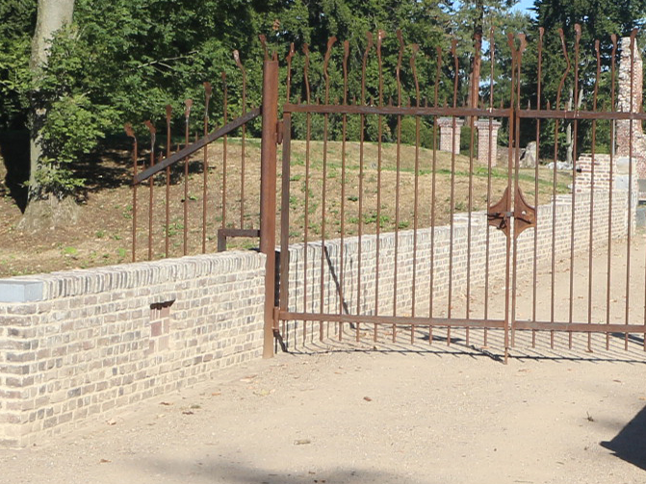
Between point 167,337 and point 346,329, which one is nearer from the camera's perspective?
point 167,337

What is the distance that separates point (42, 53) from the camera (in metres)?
20.0

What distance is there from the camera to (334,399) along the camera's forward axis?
9.79 m

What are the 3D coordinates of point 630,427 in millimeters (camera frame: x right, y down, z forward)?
(1718, 1061, 8643)

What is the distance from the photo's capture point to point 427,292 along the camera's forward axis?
14.3 metres

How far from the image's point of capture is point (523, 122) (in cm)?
3934

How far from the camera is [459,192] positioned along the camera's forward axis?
20075mm

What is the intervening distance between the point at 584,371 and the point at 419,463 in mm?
3017

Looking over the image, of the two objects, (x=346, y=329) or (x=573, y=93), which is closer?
(x=573, y=93)

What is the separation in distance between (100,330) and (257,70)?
80.5 feet

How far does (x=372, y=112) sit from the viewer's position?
1093cm

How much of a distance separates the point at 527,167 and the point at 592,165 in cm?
967

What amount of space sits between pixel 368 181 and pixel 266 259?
9.01 metres

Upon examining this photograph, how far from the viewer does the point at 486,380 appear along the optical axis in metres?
10.4

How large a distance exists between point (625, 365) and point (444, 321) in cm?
134

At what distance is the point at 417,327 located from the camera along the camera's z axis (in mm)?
12719

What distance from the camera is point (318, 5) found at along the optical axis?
47882 mm

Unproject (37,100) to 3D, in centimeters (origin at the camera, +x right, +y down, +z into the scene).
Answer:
(-332, -171, 1968)

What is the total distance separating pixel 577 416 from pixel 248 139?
17.9m

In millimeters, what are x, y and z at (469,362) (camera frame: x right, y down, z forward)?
(1041, 864, 11124)
